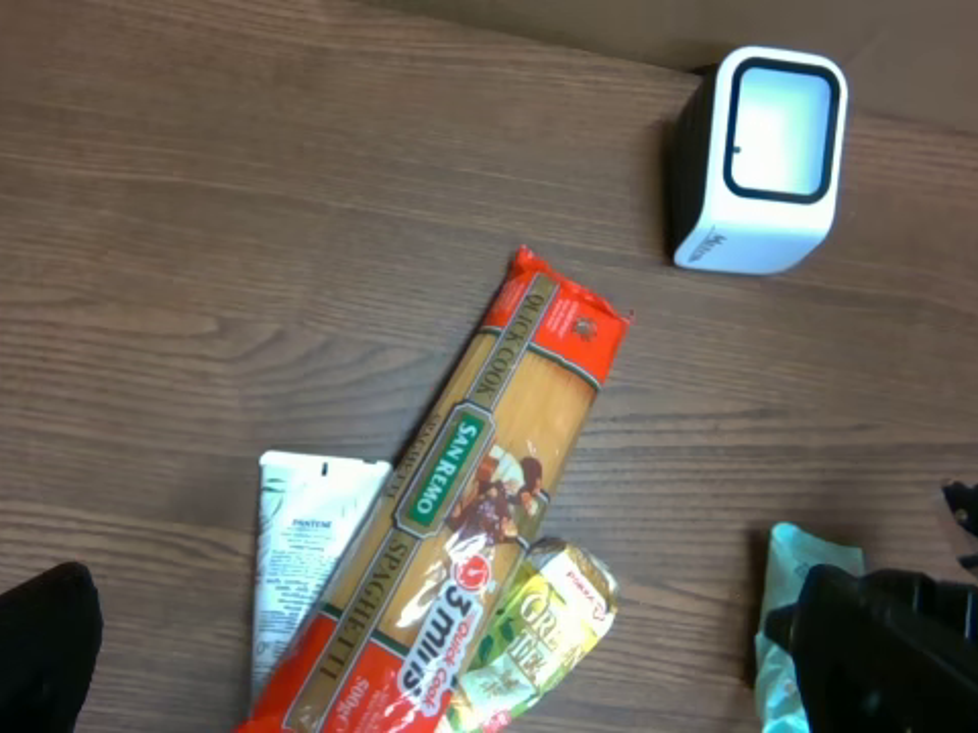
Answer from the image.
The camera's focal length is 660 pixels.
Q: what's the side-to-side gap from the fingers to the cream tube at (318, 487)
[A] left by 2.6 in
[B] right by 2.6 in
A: [A] left by 2.6 in
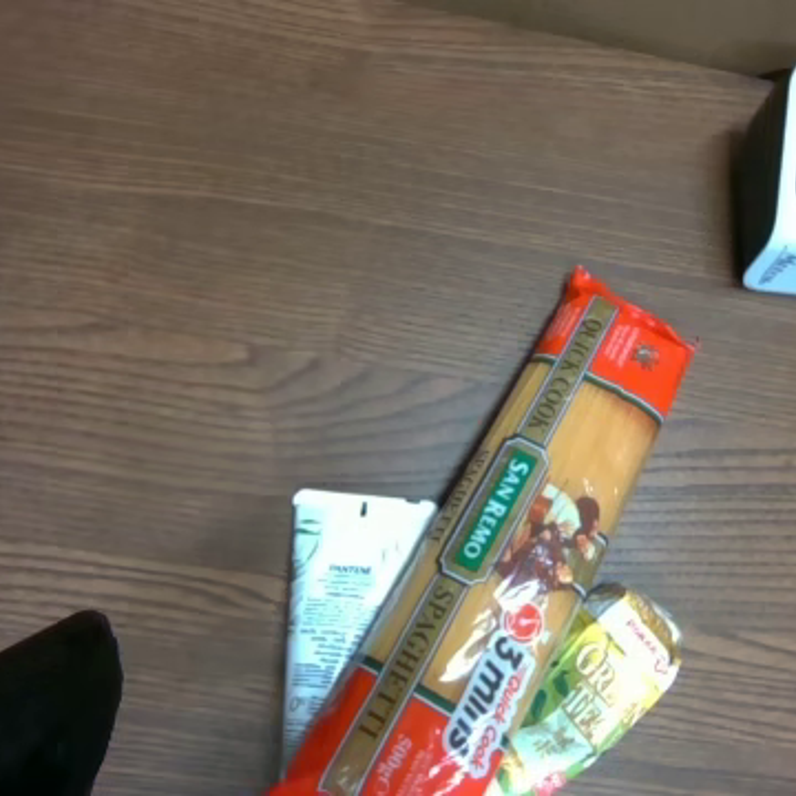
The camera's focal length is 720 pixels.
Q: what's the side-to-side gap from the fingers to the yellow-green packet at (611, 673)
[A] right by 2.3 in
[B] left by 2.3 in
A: [A] right by 2.3 in
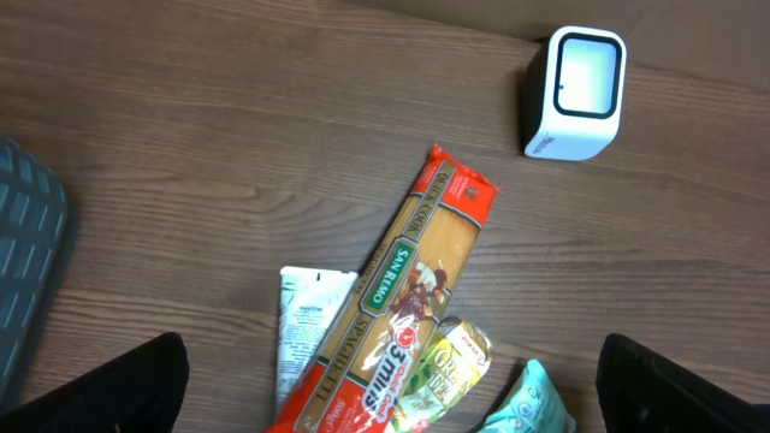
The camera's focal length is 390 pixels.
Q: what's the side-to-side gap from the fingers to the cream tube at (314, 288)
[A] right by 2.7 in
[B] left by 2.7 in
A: [B] left by 2.7 in
